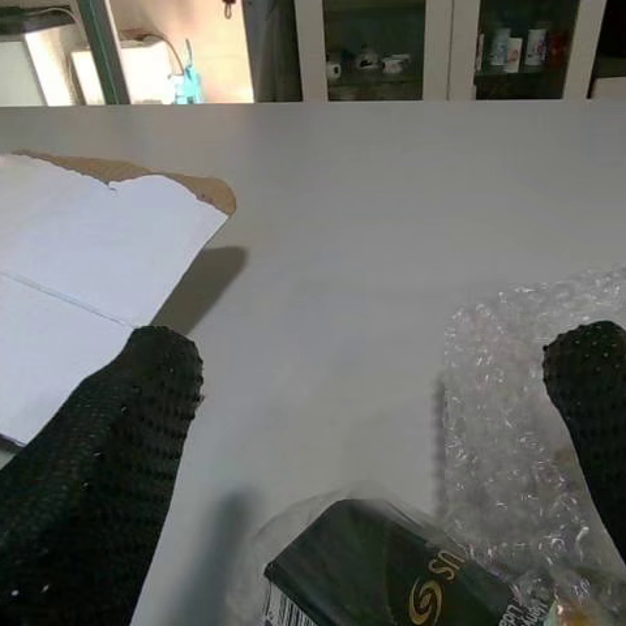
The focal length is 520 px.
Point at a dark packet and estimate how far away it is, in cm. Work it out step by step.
Location: (380, 588)
Edges: (269, 562), (477, 562)
Size in pixels = 477 - 269 = 208 px
Actual size ≈ 3.9 cm
Depth = focal length × actual size / size in pixels = 520 × 3.9 / 208 = 9.8 cm
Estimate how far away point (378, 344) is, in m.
0.204
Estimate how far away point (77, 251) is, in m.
0.210
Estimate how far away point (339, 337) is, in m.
0.209
